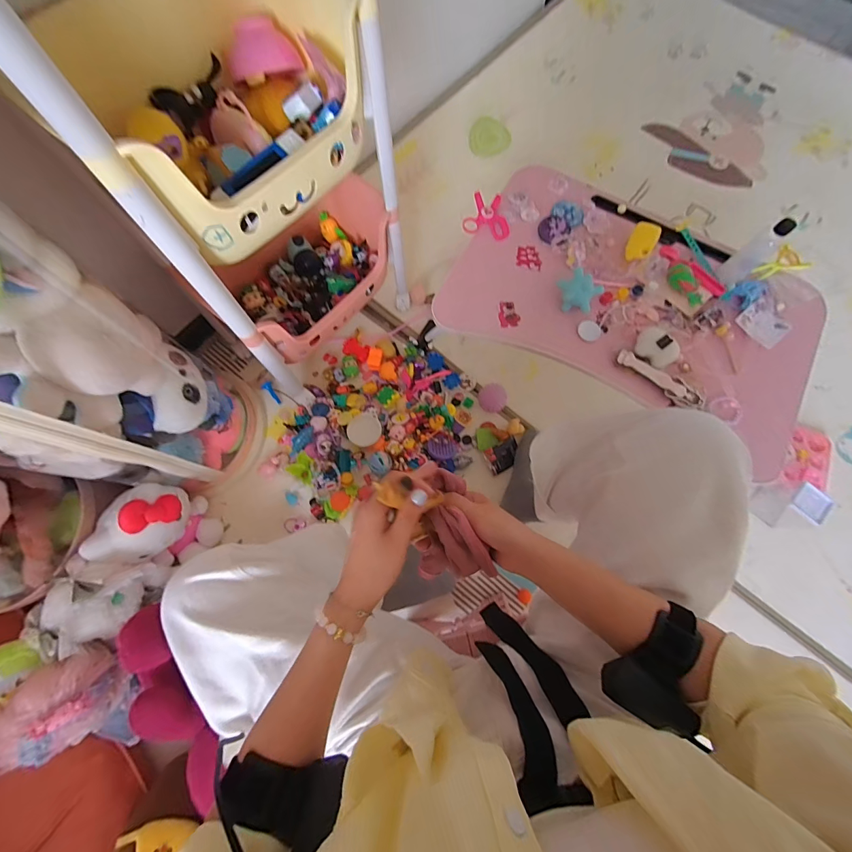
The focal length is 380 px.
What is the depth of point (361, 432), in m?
0.799
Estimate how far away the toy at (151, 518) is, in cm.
68.9
